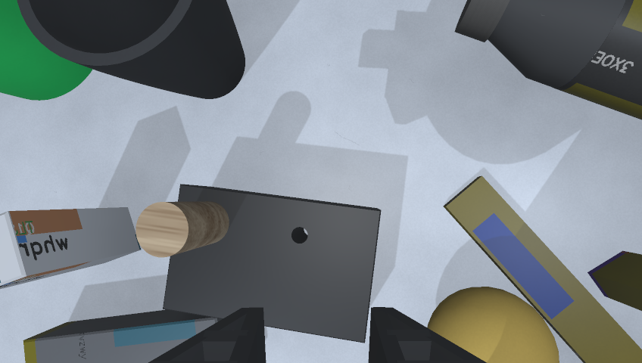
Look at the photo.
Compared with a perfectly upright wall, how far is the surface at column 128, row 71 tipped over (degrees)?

5

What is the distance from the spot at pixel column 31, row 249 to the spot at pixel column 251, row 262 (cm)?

7.5

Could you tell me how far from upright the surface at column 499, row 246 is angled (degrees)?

90

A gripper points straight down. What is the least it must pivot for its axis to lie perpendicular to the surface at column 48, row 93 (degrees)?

88

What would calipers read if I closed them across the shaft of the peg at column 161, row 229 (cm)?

1.7

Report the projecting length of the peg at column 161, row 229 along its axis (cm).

3.6

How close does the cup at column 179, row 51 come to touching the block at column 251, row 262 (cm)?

3.8

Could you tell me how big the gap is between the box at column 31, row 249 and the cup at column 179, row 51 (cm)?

5.5

